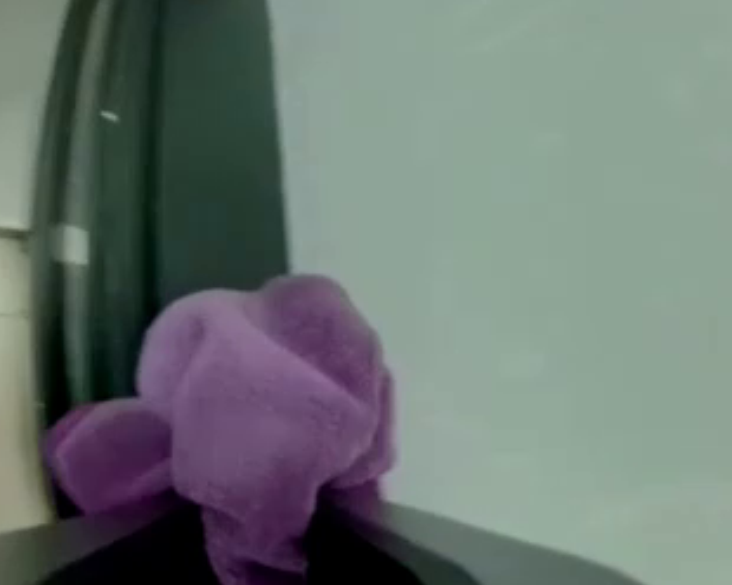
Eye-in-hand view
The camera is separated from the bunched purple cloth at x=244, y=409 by 78 mm.
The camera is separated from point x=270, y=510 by 74 mm.
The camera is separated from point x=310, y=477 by 78 mm.
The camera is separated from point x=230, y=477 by 73 mm.
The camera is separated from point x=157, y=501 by 70 mm.
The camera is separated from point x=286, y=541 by 75 mm.
